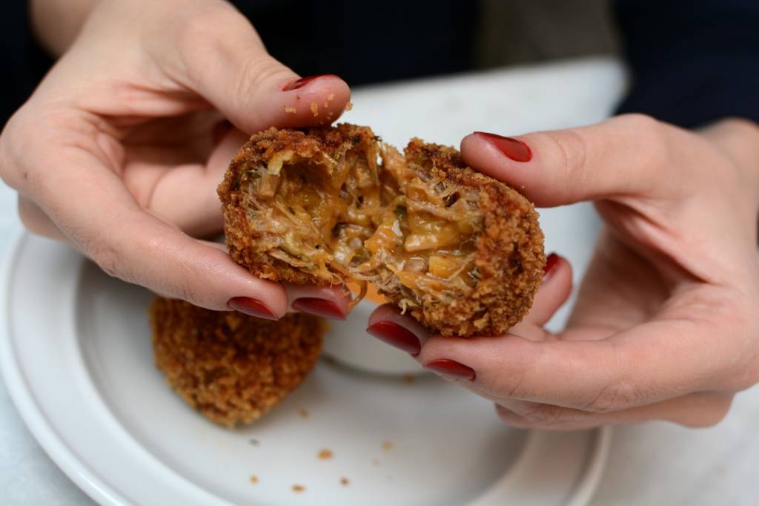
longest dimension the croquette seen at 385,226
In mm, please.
about 83 millimeters

